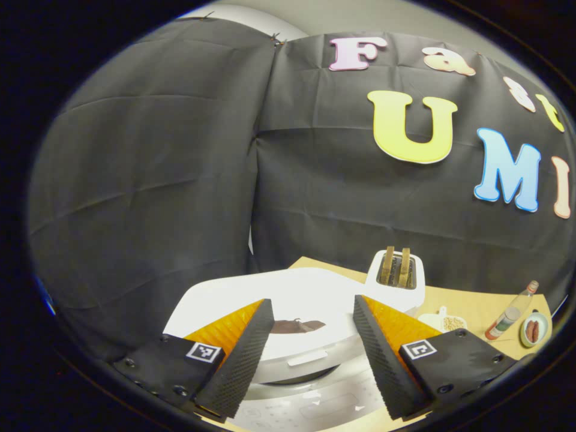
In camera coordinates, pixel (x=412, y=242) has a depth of 24 inches.
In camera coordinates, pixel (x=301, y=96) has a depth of 28 inches.
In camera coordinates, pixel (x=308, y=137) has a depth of 29 inches.
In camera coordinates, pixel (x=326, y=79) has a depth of 25 inches.
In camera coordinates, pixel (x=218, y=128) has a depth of 27 inches.
